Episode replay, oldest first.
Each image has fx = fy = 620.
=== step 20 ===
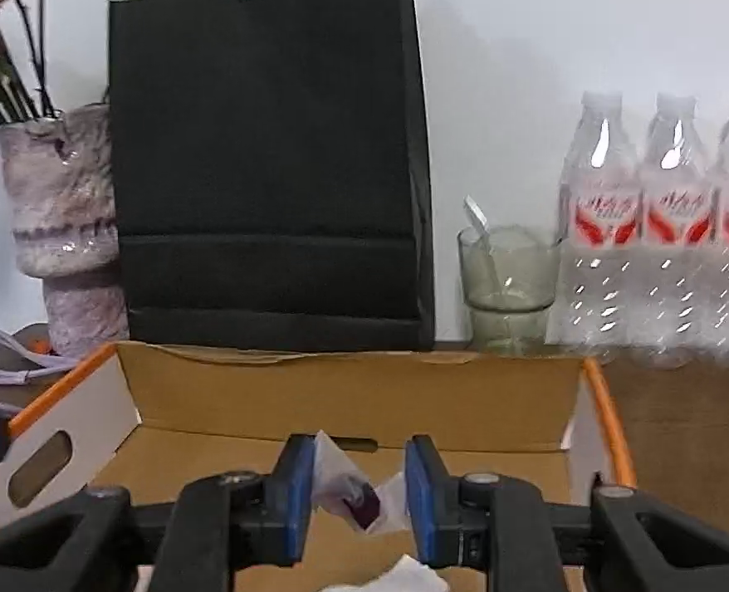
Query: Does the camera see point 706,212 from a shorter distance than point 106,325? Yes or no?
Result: yes
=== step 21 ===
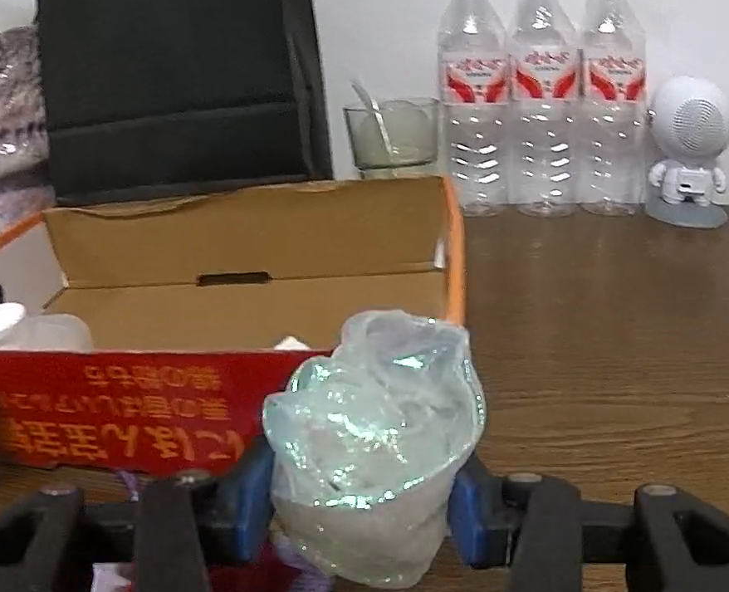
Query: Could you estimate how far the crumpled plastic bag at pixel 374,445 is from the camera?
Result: ~11.8cm
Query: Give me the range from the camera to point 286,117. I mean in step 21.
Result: ~47.9cm
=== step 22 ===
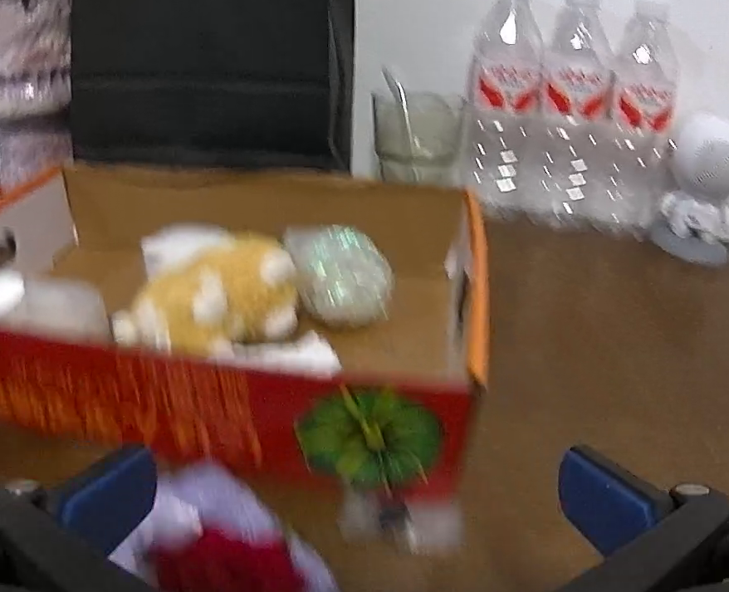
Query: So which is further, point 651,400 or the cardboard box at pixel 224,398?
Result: point 651,400
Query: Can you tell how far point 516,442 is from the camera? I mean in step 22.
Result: ~29.9cm
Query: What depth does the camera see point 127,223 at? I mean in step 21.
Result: ~45.0cm
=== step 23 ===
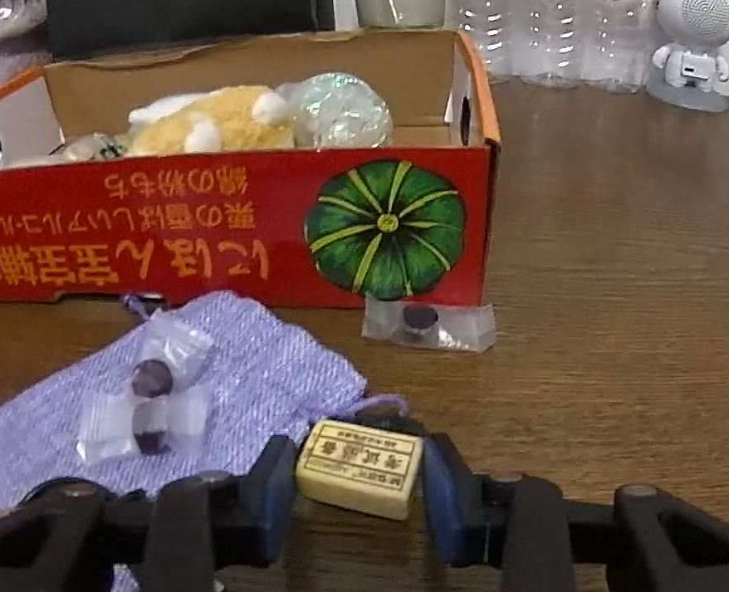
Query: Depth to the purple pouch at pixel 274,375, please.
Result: ~20.0cm
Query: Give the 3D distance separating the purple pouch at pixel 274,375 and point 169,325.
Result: ~4.6cm
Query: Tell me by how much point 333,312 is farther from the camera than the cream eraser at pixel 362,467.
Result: ~11.7cm
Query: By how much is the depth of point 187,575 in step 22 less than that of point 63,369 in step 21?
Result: 5.4cm
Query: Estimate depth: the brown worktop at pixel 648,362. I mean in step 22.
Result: ~36.6cm
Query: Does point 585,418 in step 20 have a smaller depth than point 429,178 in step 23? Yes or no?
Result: no
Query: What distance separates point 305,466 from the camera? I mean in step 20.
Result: ~11.3cm
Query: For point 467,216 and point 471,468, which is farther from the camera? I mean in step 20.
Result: point 467,216
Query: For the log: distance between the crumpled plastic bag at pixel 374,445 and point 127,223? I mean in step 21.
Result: ~38.8cm
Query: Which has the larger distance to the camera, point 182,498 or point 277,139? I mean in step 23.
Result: point 277,139
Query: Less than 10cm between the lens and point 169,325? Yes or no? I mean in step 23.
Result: no
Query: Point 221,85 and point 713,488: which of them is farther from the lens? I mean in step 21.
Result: point 221,85
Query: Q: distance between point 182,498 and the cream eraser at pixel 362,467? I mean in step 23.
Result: ~5.2cm
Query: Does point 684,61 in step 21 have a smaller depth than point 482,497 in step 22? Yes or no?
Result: no
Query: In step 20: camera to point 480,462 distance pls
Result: ~38.0cm
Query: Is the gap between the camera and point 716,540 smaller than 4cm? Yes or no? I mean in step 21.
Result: no
